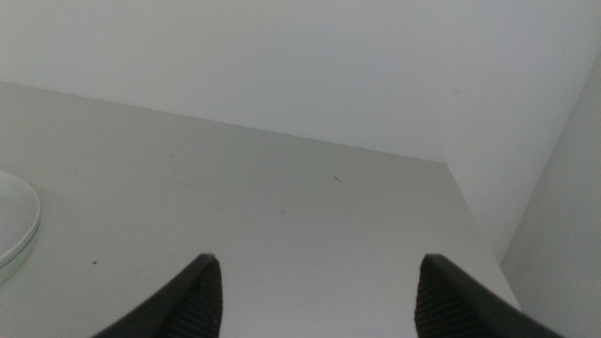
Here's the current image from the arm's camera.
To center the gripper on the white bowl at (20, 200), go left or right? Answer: left
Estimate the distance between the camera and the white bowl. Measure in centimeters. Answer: about 37.7 cm
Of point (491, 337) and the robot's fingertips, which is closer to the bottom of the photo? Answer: point (491, 337)
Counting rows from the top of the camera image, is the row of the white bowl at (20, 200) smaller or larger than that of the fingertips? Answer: smaller
